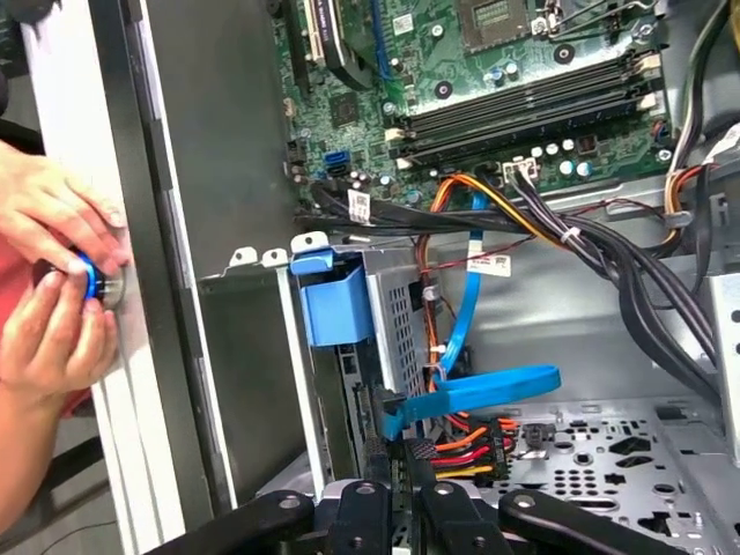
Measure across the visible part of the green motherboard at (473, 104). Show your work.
Physical size ≈ 24.6 cm
Edge pixels: (285, 104), (664, 104)
Size in pixels = 664 - 285 = 379 px
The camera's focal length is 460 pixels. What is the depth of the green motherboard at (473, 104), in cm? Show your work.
Distance = focal length × physical size / size in pixels = 460 × 24.6 / 379 = 29.9 cm
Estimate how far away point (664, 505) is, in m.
0.194
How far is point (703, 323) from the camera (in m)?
0.184
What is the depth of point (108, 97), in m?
0.203
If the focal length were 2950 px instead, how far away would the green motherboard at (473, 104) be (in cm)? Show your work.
Distance = focal length × physical size / size in pixels = 2950 × 24.6 / 379 = 191.5 cm
